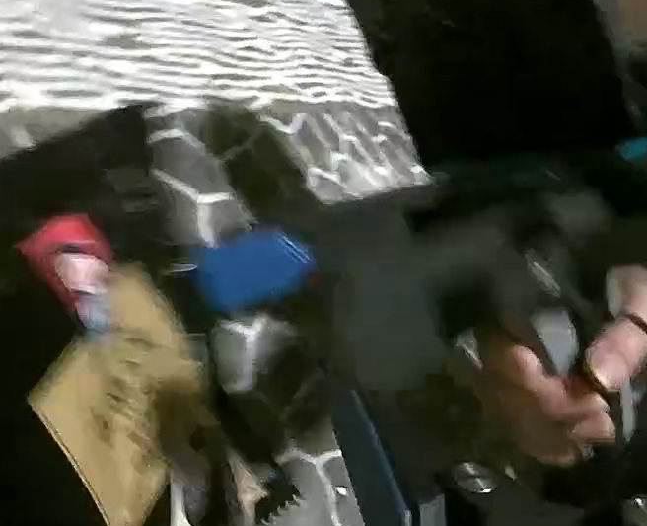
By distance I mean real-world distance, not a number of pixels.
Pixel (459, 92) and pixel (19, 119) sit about 0.13m from each other.
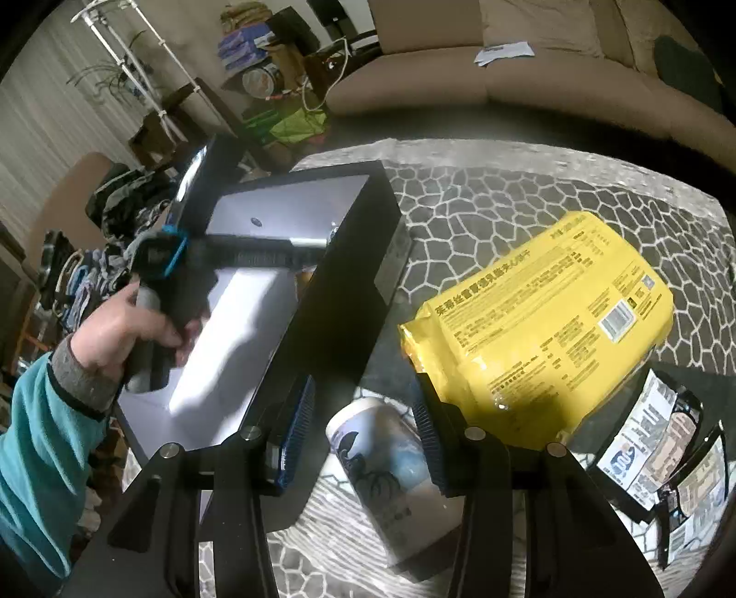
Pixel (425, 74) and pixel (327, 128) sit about 0.53m from each other.
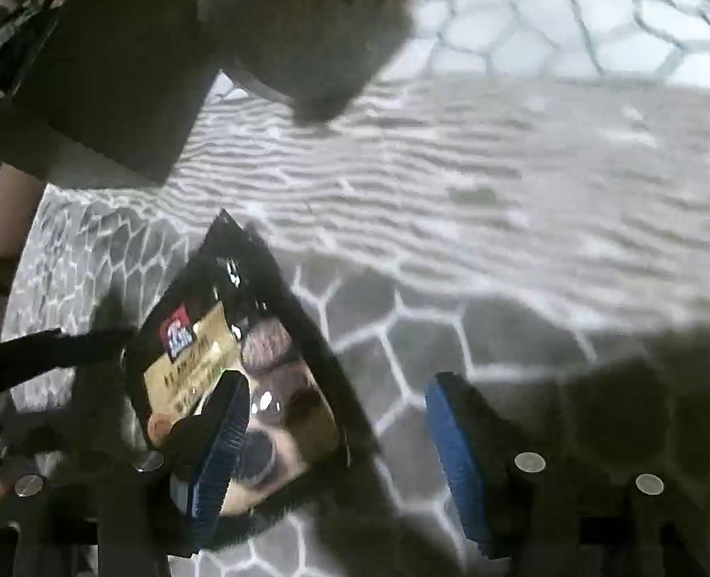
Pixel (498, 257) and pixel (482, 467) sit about 0.07m from each other.
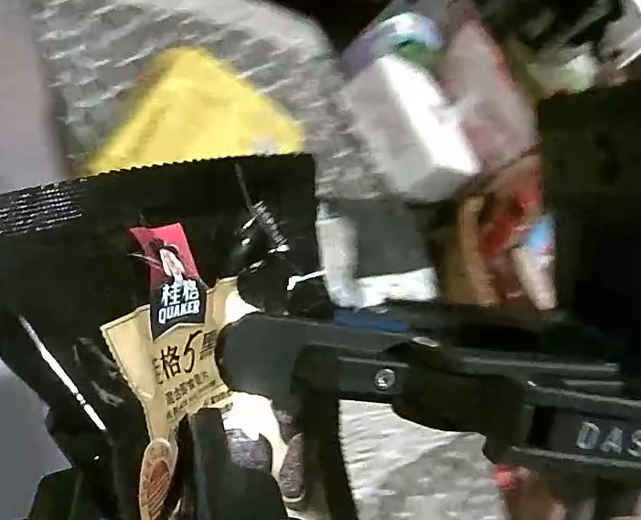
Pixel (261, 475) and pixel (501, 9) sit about 2.91m from each other.
